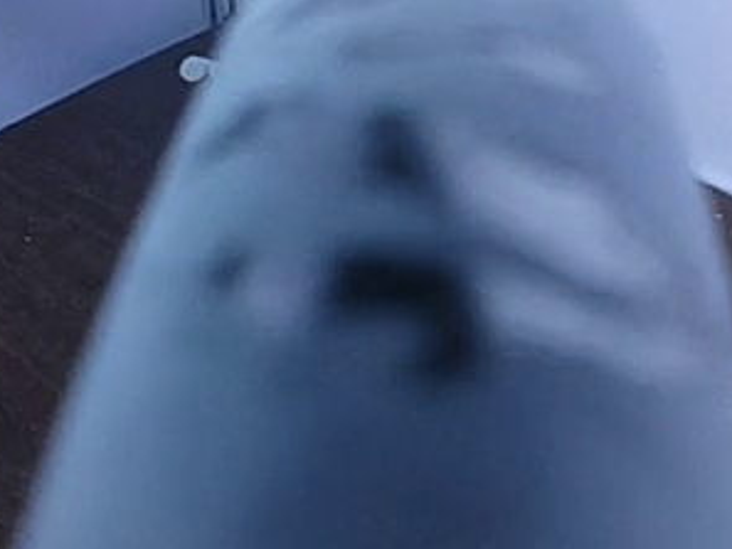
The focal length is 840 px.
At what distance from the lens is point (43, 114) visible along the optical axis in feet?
2.10

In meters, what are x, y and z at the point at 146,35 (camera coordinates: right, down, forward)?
(-0.213, -0.230, 0.767)

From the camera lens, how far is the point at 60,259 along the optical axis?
19.53 inches

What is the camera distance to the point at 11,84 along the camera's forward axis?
2.206ft

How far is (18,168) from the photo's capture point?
0.58 meters

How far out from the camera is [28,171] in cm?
57.6

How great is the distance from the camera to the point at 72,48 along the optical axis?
0.71 metres

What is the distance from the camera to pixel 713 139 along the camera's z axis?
55.6cm

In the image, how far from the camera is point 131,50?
29.95 inches

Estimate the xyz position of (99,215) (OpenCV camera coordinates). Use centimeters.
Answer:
(-17.5, -3.9, 53.1)

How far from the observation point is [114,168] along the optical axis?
0.57m
